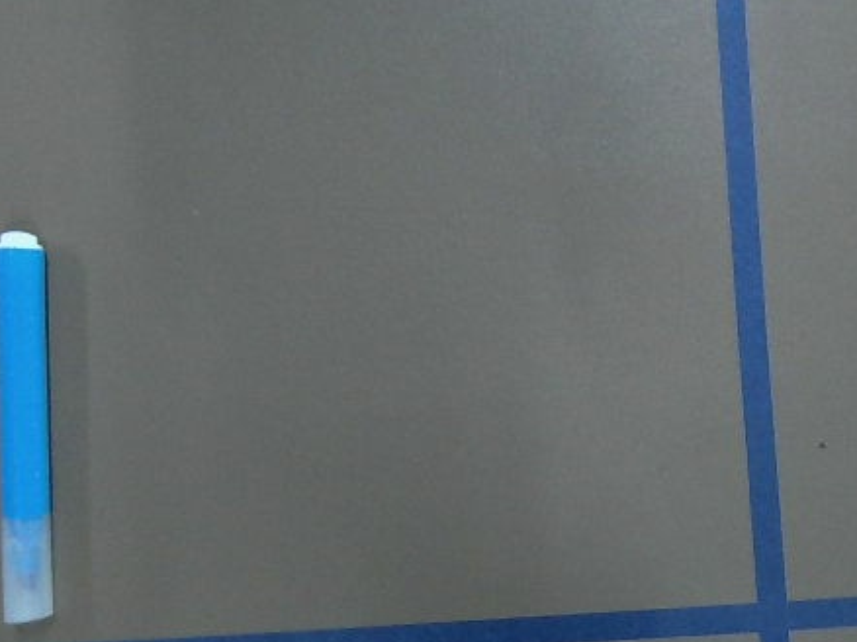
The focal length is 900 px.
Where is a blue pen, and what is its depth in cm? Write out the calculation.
Position in the image: (18, 253)
Edges: (19, 231), (28, 621)
Apparent span = sqrt((28 - 19)**2 + (621 - 231)**2) = 390 px
Real span ~ 13.4 cm
Distance = focal length * real span / apparent span = 900 * 13.4 / 390 = 30.9 cm
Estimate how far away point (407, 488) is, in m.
0.315
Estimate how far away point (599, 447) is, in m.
0.314
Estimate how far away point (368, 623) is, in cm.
31.4
